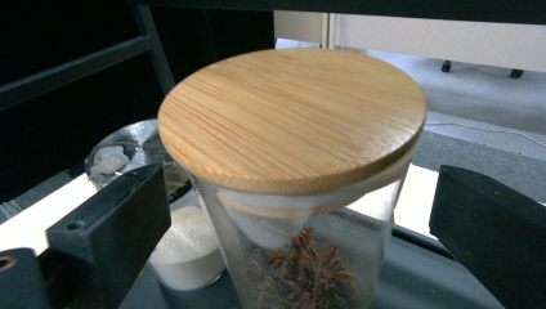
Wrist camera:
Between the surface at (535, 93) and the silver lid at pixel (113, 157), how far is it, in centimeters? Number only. 213.7
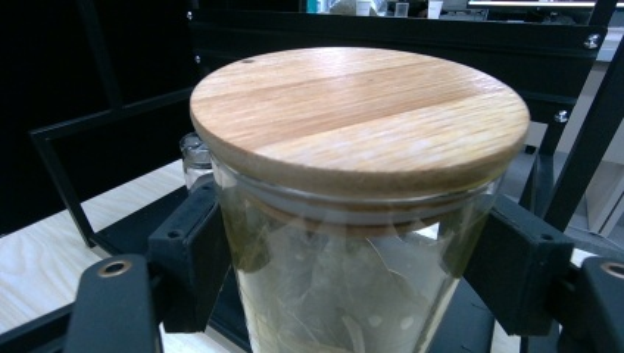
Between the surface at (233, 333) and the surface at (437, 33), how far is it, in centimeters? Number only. 28.7
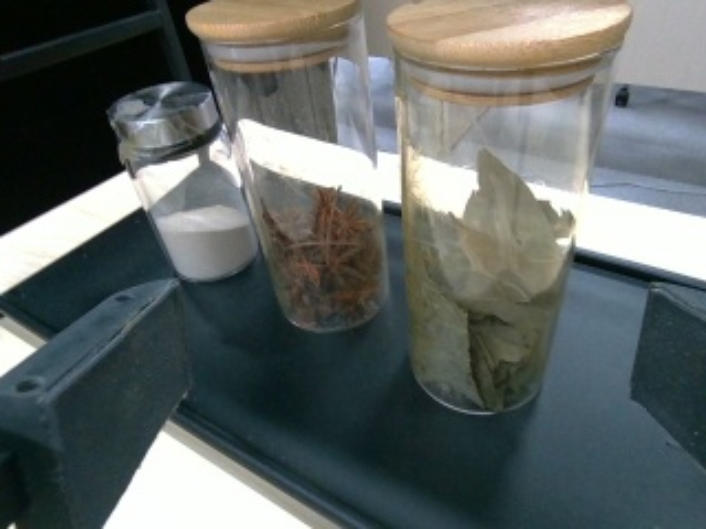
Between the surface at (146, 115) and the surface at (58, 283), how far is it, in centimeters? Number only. 14.7
